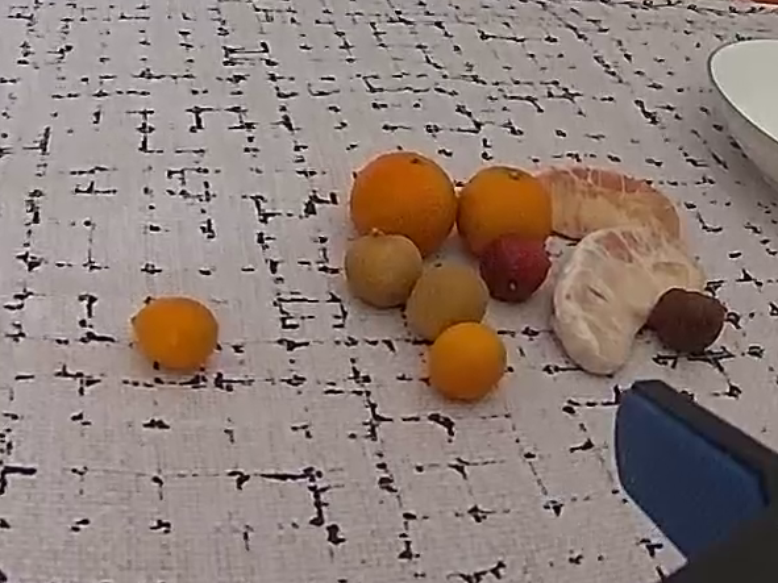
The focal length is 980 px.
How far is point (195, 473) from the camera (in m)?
0.27
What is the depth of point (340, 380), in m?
0.31
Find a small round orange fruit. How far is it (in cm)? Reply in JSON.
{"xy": [399, 195], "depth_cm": 36.4}
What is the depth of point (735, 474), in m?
0.10
